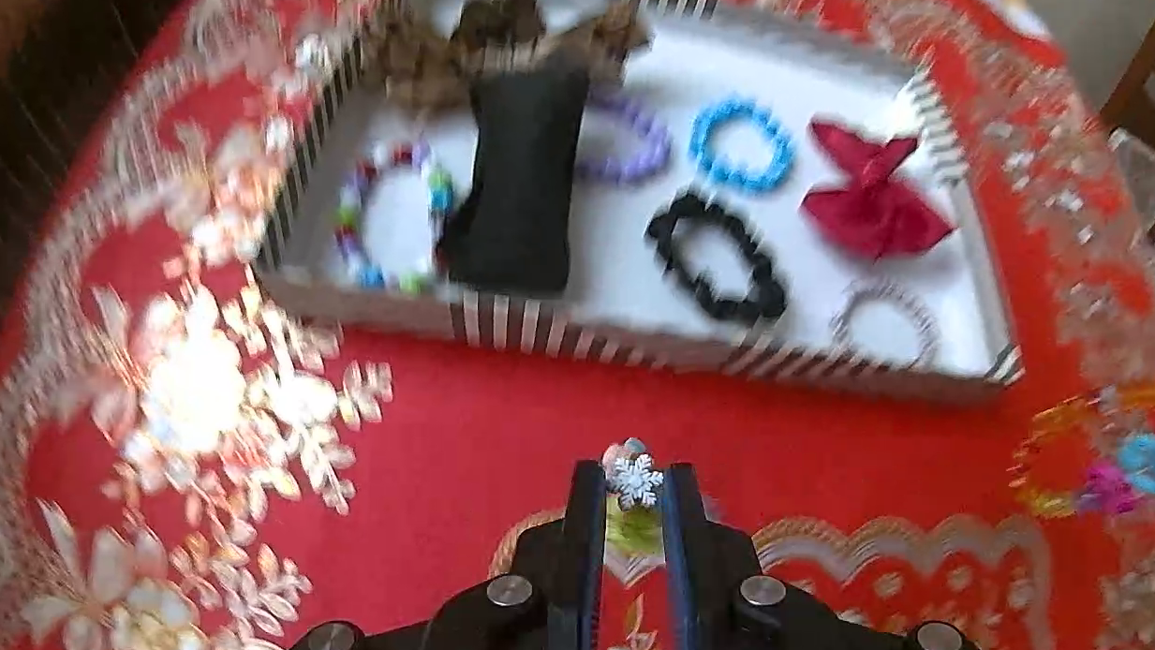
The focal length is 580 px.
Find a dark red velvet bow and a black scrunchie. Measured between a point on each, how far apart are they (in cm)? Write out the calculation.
Dark red velvet bow: pixel (873, 216), depth: about 26.3 cm
Black scrunchie: pixel (764, 302), depth: about 23.7 cm
Difference in the image plane: about 7.9 cm
Depth difference = 26.3 - 23.7 = 2.6 cm
Distance = sqrt(difference in the image plane^2 + depth difference^2) = sqrt(7.9^2 + 2.6^2) = 8.3 cm
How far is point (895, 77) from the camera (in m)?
0.329
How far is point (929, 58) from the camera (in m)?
0.384
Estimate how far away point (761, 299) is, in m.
0.238
